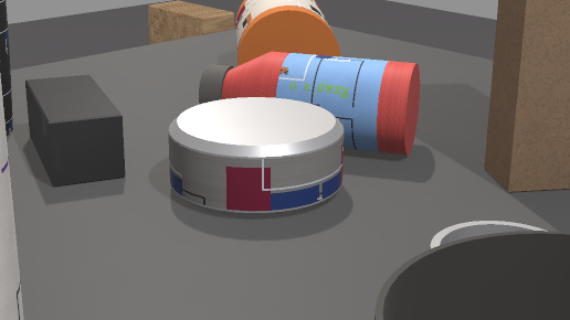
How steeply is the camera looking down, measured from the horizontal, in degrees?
20 deg
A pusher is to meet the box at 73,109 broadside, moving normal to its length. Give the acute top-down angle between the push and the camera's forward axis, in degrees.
68 deg
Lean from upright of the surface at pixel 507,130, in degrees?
0 deg
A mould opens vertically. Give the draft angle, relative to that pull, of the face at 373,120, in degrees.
1 deg
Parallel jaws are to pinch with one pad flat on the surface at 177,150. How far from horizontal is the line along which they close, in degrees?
0 deg
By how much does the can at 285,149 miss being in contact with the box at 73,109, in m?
0.025m
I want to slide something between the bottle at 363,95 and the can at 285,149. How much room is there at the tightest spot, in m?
0.005m
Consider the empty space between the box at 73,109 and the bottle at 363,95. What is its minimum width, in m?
0.053m
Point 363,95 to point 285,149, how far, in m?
0.085m
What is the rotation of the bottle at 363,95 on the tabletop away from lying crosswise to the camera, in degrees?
17 deg
